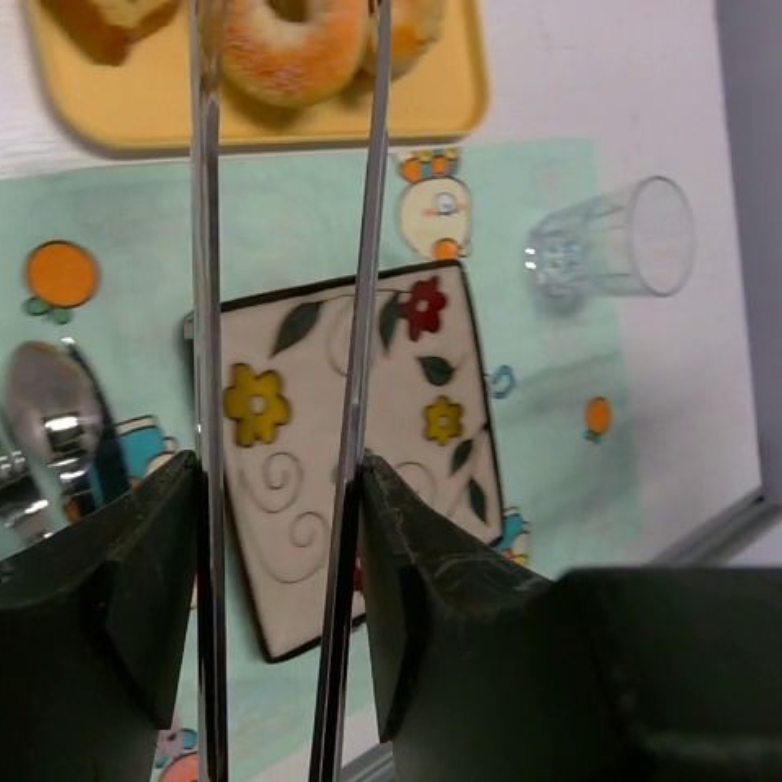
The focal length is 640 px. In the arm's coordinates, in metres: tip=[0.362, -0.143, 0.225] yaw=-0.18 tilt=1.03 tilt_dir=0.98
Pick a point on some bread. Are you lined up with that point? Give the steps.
Bread: at (103, 28)
Spot straight below the gripper: (71, 437)
Error right in the picture ≈ 0.004 m
Error up in the picture ≈ 0.195 m
Picture right, in the arm's axes = (cos(yaw), sin(yaw)) = (cos(-0.18), sin(-0.18)) = (0.984, -0.179)
Picture up, in the arm's axes = (-sin(yaw), cos(yaw)) = (0.179, 0.984)
Move = error right × picture right + error up × picture up = 0.004 × (0.984, -0.179) + 0.195 × (0.179, 0.984) = (0.039, 0.191) m
New position = tip + move = (0.362, -0.143) + (0.039, 0.191) = (0.401, 0.048) m
Distance to move = √(0.039² + 0.191²) = 0.195 m
Lined up (within 0.02 m)? 0.195 ≥ 0.02, so no
